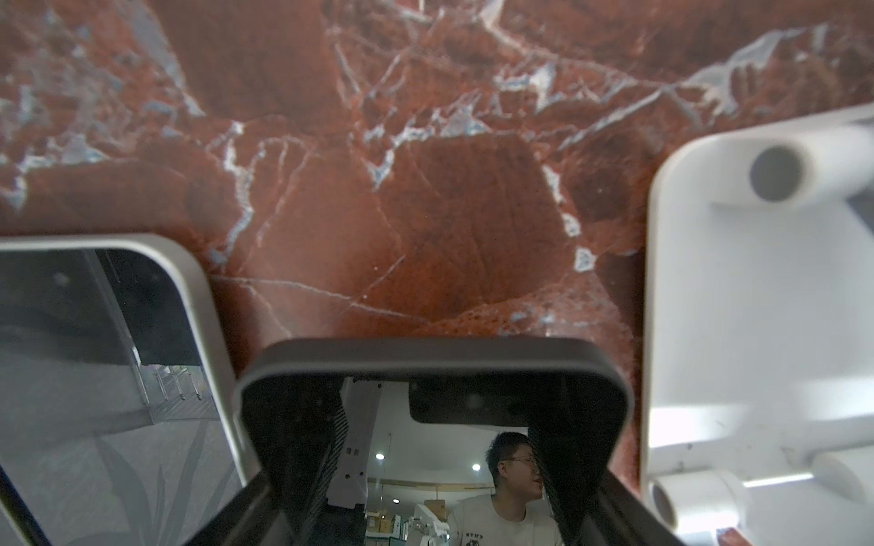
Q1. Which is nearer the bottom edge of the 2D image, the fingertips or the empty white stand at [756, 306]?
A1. The fingertips are nearer the bottom of the 2D image than the empty white stand at [756, 306].

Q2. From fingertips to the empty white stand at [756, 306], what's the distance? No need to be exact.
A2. About 9 cm straight-line.

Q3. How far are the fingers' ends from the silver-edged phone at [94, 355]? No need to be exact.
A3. approx 9 cm

